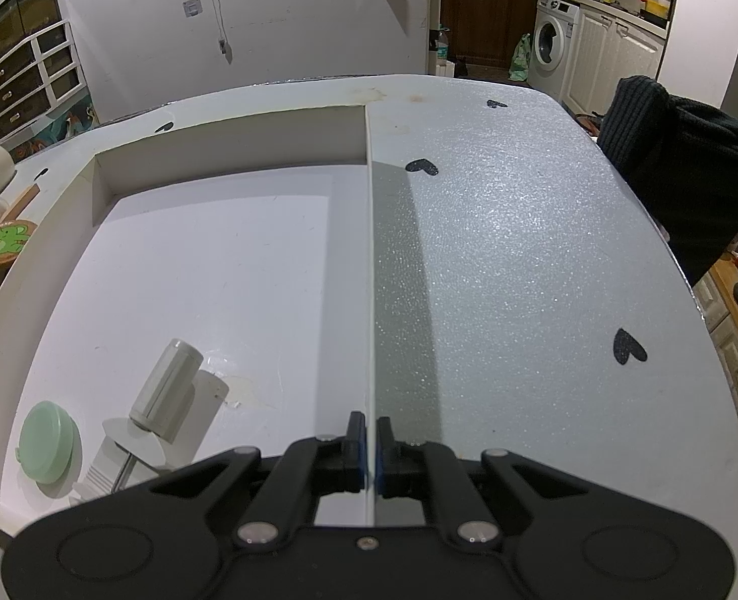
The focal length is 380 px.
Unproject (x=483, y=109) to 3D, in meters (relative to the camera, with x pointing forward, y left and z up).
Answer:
(0.388, -0.133, 0.227)

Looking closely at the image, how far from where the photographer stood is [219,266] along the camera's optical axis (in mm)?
237

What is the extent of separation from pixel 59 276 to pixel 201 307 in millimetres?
169

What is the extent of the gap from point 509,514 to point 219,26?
1.241 m

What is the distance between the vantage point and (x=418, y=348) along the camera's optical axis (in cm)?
19.4

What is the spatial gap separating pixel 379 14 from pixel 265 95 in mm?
677

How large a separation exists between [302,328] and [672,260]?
29.5cm

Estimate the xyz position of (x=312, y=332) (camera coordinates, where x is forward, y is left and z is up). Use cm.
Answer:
(20.2, 3.1, -1.7)

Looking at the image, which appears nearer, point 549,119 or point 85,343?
point 85,343

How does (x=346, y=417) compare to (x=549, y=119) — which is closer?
(x=346, y=417)

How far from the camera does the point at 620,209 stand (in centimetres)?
27.4

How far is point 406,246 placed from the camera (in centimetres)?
24.2

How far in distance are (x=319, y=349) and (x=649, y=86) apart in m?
0.409

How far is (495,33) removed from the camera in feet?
7.672

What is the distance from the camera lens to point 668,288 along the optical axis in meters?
0.218

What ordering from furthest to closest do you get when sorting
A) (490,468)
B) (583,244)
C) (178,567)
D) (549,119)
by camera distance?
(549,119) > (583,244) > (490,468) > (178,567)

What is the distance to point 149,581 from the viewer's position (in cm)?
3.4

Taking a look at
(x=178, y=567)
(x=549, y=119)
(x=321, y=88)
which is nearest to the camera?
(x=178, y=567)

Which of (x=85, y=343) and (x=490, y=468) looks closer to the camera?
(x=490, y=468)

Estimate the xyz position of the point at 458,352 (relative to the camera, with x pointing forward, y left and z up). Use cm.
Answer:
(19.2, -4.7, -2.7)

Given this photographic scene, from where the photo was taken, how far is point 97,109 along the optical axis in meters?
0.966

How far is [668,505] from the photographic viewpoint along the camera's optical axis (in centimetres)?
12.7

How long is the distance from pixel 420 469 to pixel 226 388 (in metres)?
0.129
